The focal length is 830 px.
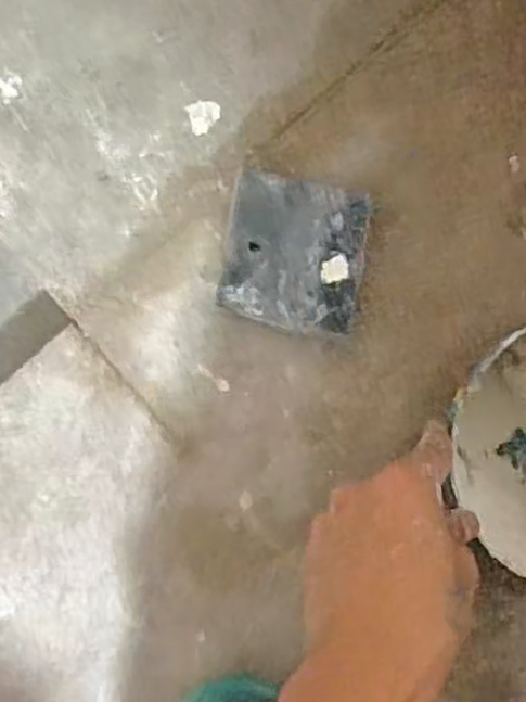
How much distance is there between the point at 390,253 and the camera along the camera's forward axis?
0.459 m

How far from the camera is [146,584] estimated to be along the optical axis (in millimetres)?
462

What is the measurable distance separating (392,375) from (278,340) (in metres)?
0.066

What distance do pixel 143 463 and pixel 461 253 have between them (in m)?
0.211

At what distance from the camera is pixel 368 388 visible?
45.8 centimetres

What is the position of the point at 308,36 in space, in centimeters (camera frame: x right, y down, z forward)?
(2.6, -17.5, 47.1)

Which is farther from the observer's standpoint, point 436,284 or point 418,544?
point 436,284

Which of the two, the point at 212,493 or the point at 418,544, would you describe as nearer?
the point at 418,544

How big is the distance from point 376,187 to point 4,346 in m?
0.273

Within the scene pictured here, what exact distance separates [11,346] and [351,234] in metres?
0.254

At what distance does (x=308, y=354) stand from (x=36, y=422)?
15.4 cm

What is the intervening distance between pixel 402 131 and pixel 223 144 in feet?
0.327

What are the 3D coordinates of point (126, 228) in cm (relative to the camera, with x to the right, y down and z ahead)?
(-7.5, -6.7, 47.0)

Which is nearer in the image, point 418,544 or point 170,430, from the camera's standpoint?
point 418,544

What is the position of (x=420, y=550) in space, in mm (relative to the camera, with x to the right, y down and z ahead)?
(65, 83, 341)

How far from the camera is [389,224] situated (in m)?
0.460

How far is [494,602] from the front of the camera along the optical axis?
0.448m

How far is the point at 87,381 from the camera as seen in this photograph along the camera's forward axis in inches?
18.40

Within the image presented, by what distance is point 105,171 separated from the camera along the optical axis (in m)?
0.472

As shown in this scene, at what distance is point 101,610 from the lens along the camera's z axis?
46.3 cm

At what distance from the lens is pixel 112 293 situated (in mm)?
468
